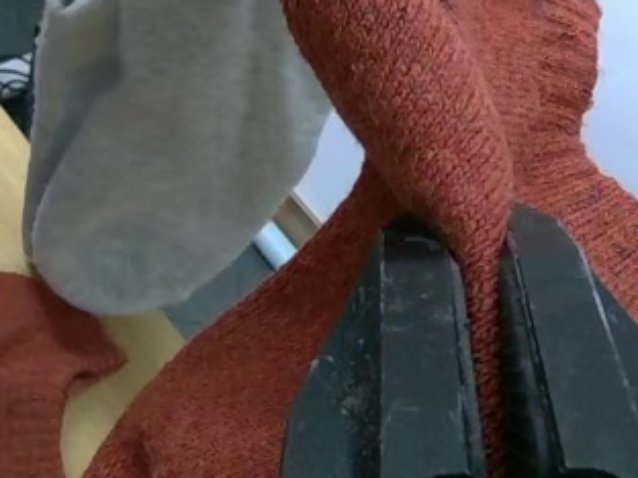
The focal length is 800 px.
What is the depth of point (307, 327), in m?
0.105
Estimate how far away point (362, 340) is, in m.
0.071
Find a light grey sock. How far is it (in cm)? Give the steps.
Position in the image: (191, 148)
Opposite edges: (119, 61), (320, 130)
Size in the image = √((320 − 119)² + (130 − 61)²) = 213 px
Physical size ≈ 6.0 cm
Depth = focal length × physical size / size in the image = 800 × 6.0 / 213 = 22.5 cm
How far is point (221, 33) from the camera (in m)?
0.209
